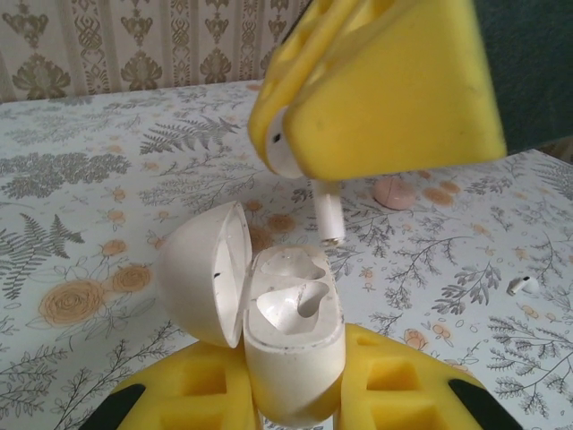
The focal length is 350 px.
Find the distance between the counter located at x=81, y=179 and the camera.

about 35.9 cm

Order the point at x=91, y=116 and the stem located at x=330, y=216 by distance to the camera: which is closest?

the stem located at x=330, y=216

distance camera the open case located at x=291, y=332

about 6.8 cm

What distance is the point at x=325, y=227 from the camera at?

about 7.7 cm

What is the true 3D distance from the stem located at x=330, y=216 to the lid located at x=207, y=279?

about 3.0 cm

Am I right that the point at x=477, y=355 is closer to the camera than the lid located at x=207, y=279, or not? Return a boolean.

false

